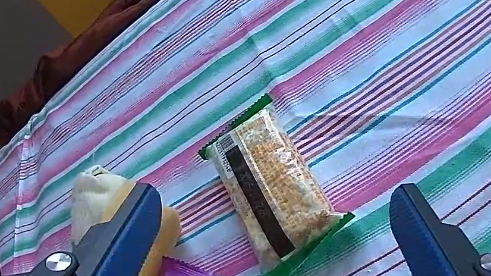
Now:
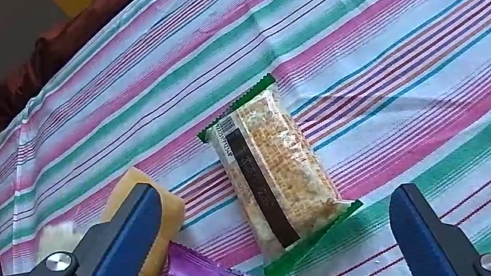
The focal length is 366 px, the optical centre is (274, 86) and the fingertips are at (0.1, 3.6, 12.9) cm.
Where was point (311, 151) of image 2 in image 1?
[306, 167]
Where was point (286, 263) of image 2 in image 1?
[282, 273]
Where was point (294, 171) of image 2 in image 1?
[290, 185]
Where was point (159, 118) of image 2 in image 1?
[160, 136]
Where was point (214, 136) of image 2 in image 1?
[214, 153]
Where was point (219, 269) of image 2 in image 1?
out of view
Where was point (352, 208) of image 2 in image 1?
[344, 220]
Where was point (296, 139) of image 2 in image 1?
[292, 156]
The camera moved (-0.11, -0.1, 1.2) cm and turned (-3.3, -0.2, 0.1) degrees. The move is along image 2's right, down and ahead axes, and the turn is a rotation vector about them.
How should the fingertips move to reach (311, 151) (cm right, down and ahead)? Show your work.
Match in image 1: (306, 167)
Lens distortion: small
Corrected for the turn = (306, 167) rotated by (3.3, 0.2, -0.1) degrees = (307, 145)
Disparity in y = 145 - 151 = -6 px, too small to triangulate
Depth by eye ≈ 19.8 cm
Right of the camera = (x - centre x) · depth / focal length = (311 - 274) · 19.8 / 366 = 2.0 cm
Down from the camera = (y - centre y) · depth / focal length = (151 - 86) · 19.8 / 366 = 3.5 cm
Offset = (right, down, depth) - fingertips = (2.0, 3.5, 19.8) - (0.1, 3.6, 12.9) = (1.9, -0.1, 6.9) cm
Is that point where the fingertips would close? no
